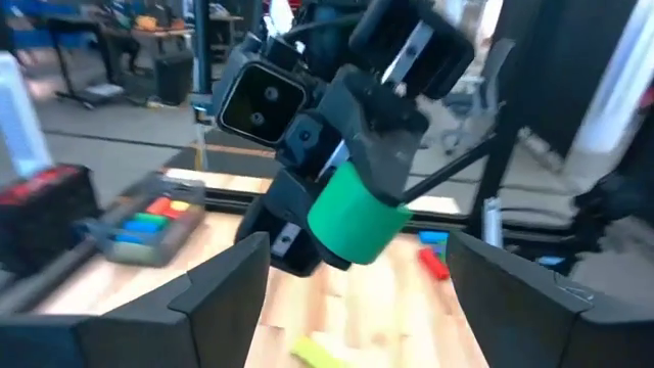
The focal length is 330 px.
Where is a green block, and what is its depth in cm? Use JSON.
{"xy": [352, 214], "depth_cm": 13.3}
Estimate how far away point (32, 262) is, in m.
1.586
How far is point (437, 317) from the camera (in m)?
0.528
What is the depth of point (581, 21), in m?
2.891
